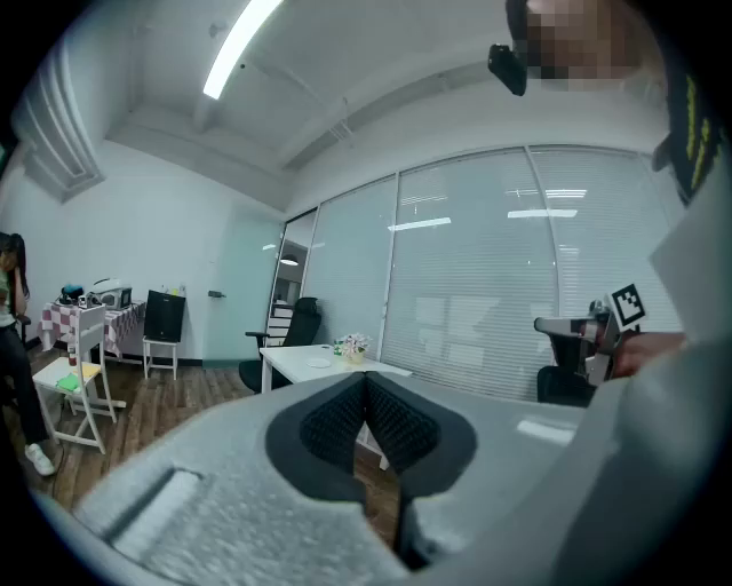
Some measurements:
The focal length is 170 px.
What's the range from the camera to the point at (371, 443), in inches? about 42.6 in
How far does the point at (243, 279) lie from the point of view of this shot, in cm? about 218.6 cm
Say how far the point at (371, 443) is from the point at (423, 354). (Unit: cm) about 85.7 cm
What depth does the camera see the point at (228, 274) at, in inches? about 79.5 in
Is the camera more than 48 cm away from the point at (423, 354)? yes
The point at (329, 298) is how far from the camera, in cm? about 167.4 cm
